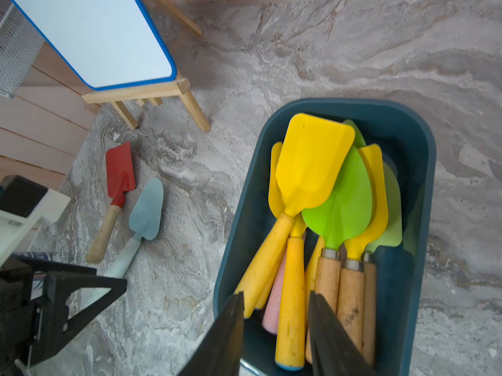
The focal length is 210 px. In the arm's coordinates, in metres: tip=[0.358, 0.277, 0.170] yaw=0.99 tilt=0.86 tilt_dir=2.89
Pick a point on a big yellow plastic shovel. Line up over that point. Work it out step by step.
Big yellow plastic shovel: at (318, 140)
Spot straight below the gripper: (320, 285)
Error right in the image ≈ 0.009 m
Error up in the image ≈ 0.129 m
Image right, in the arm's axes = (cos(yaw), sin(yaw)) = (cos(0.99), sin(0.99)) = (0.549, 0.836)
Image up, in the arm's axes = (-sin(yaw), cos(yaw)) = (-0.836, 0.549)
Move = error right · image right + error up · image up = 0.009 · (0.549, 0.836) + 0.129 · (-0.836, 0.549) = (-0.103, 0.078) m
Goal = tip + move = (0.358, 0.277) + (-0.103, 0.078) = (0.255, 0.355) m
Length of the move = √((-0.103)² + 0.078²) = 0.129 m
Lined up before the move (within 0.02 m)? 0.129 ≥ 0.02, so no
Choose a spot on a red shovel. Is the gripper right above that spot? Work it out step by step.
Red shovel: at (119, 166)
Spot straight below the gripper: (320, 285)
Error right in the image ≈ -0.366 m
Error up in the image ≈ 0.173 m
Image right, in the arm's axes = (cos(yaw), sin(yaw)) = (cos(0.99), sin(0.99)) = (0.549, 0.836)
Image up, in the arm's axes = (-sin(yaw), cos(yaw)) = (-0.836, 0.549)
Move = error right · image right + error up · image up = -0.366 · (0.549, 0.836) + 0.173 · (-0.836, 0.549) = (-0.346, -0.211) m
Goal = tip + move = (0.358, 0.277) + (-0.346, -0.211) = (0.012, 0.066) m
Length of the move = √((-0.346)² + (-0.211)²) = 0.405 m
Lined up (within 0.02 m)? 0.405 ≥ 0.02, so no
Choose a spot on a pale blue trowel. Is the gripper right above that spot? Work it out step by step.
Pale blue trowel: at (144, 218)
Spot straight below the gripper: (320, 285)
Error right in the image ≈ -0.281 m
Error up in the image ≈ 0.079 m
Image right, in the arm's axes = (cos(yaw), sin(yaw)) = (cos(0.99), sin(0.99)) = (0.549, 0.836)
Image up, in the arm's axes = (-sin(yaw), cos(yaw)) = (-0.836, 0.549)
Move = error right · image right + error up · image up = -0.281 · (0.549, 0.836) + 0.079 · (-0.836, 0.549) = (-0.220, -0.192) m
Goal = tip + move = (0.358, 0.277) + (-0.220, -0.192) = (0.138, 0.085) m
Length of the move = √((-0.220)² + (-0.192)²) = 0.292 m
Lined up (within 0.02 m)? 0.292 ≥ 0.02, so no
